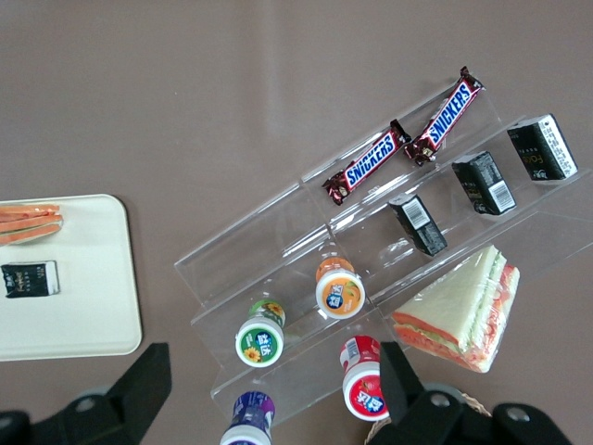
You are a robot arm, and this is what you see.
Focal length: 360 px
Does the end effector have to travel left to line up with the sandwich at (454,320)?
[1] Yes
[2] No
2
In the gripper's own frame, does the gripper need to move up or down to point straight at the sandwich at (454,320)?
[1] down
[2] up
1
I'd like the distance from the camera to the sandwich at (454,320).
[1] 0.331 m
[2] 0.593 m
1
